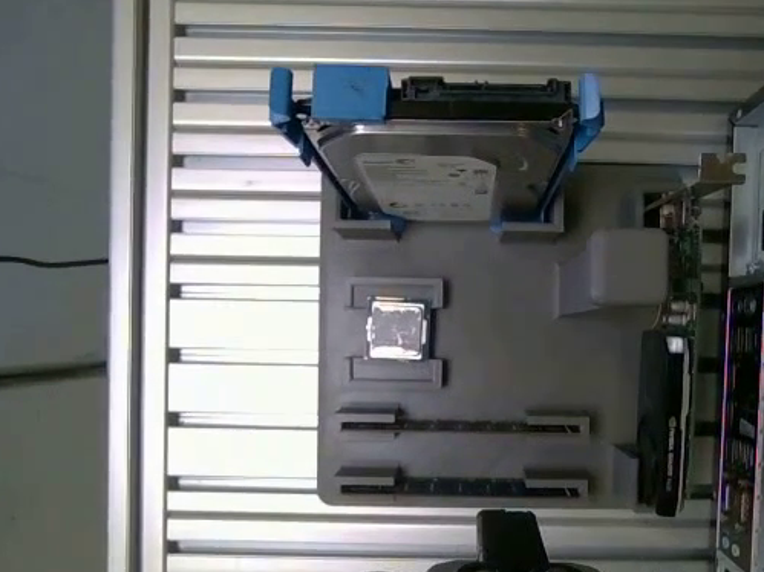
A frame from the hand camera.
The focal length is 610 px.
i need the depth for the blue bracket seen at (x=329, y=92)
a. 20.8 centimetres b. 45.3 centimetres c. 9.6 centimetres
a. 20.8 centimetres
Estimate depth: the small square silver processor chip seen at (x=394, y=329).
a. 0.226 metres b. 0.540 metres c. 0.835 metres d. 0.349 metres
d. 0.349 metres
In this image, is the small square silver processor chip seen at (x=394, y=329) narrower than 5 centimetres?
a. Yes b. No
a. Yes
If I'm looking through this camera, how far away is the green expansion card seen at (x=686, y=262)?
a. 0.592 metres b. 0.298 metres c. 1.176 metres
b. 0.298 metres
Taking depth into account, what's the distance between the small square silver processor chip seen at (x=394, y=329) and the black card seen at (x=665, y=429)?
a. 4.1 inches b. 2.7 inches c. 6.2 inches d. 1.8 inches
c. 6.2 inches
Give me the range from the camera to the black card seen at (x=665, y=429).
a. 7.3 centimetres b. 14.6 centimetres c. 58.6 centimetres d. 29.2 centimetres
d. 29.2 centimetres
